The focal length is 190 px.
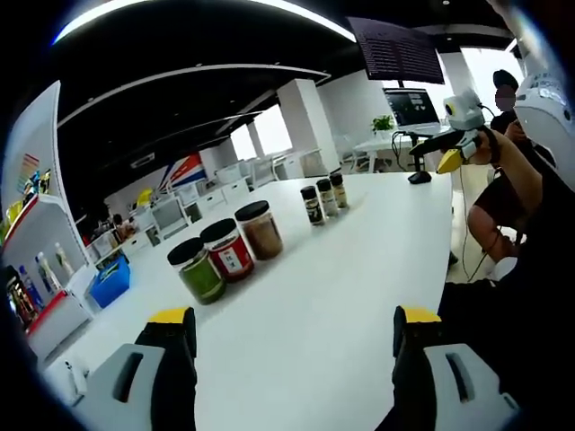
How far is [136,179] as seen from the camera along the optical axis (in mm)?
4990

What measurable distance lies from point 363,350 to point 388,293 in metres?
0.100

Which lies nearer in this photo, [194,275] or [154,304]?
[194,275]

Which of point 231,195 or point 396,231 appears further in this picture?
point 231,195

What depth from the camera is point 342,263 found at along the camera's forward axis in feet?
1.140

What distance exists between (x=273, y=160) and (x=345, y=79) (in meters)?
3.330

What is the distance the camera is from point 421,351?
5.2 cm

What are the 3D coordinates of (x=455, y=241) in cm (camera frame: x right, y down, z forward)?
(135.2, 18.8, 115.5)

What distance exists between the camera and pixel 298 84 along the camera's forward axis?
3641 mm

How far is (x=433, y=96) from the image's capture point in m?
2.634

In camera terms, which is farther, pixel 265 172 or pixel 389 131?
pixel 265 172

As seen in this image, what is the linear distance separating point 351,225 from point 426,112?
889 millimetres

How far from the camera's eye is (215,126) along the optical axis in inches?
216.21

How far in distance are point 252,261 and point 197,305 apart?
16.4 centimetres

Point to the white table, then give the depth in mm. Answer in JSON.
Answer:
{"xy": [359, 260], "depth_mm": 337}

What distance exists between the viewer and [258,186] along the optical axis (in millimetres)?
2884

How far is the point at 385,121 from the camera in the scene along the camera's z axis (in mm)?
2377

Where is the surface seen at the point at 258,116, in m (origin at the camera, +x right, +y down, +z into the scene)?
(-1.174, -3.340, 5.495)
